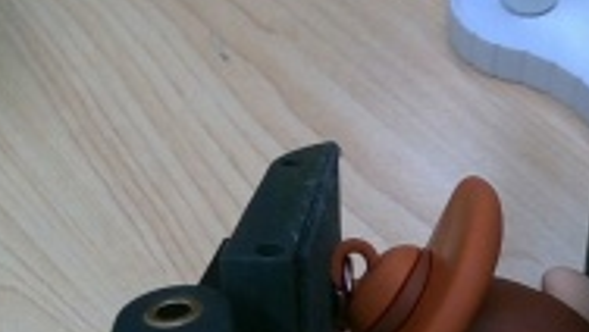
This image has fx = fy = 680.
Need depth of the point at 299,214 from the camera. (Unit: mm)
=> 85 mm.
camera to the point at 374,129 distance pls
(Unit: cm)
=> 23.3 cm.
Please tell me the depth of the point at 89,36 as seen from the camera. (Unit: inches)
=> 11.4 in.
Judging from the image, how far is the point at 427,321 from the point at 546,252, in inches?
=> 4.9 in.
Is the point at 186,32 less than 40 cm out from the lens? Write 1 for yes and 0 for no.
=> 1
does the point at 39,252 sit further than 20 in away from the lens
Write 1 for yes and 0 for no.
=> 0
